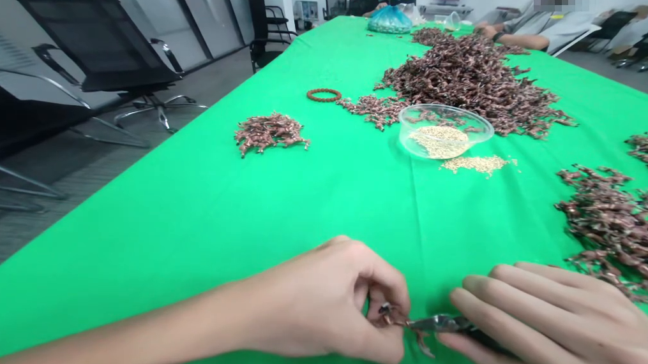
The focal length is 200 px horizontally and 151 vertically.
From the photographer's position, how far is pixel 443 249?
0.204m

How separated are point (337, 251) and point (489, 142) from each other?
1.287 feet

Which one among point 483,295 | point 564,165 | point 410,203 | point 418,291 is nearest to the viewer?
point 483,295

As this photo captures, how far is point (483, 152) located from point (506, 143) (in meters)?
0.068

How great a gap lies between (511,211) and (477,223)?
59mm

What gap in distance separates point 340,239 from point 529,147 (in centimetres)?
42.0

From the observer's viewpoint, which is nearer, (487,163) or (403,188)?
(403,188)

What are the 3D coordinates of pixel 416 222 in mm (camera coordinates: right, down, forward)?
(109, 63, 229)

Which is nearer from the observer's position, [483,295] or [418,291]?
[483,295]

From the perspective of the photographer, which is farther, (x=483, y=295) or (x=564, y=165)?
(x=564, y=165)

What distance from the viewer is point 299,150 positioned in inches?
13.08

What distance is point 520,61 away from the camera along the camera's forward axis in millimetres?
701

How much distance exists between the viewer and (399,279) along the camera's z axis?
0.498ft

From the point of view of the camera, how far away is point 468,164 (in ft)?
0.981

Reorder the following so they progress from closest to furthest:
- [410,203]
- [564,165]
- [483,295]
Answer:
[483,295]
[410,203]
[564,165]

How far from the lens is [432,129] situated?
0.340 metres

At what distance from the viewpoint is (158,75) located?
5.532 ft

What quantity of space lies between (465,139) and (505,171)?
0.089 m

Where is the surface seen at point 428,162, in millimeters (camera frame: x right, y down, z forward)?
(168, -43, 305)

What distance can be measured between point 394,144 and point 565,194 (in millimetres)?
261

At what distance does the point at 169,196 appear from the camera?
272 mm

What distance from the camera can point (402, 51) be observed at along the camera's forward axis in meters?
0.806

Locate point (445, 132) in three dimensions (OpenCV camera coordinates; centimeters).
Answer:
(21.2, -11.5, 32.5)
